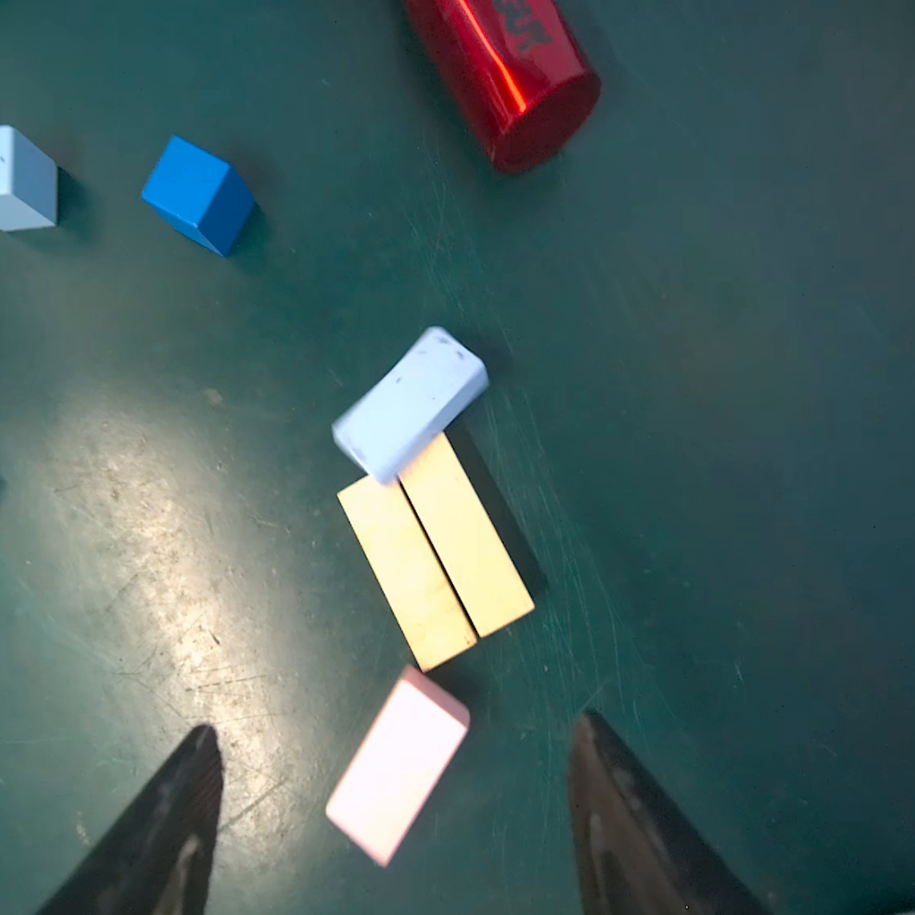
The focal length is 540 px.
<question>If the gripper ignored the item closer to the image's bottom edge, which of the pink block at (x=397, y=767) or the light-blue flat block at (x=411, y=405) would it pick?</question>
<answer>the light-blue flat block</answer>
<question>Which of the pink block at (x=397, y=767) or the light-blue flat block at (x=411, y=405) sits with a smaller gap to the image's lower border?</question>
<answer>the pink block</answer>
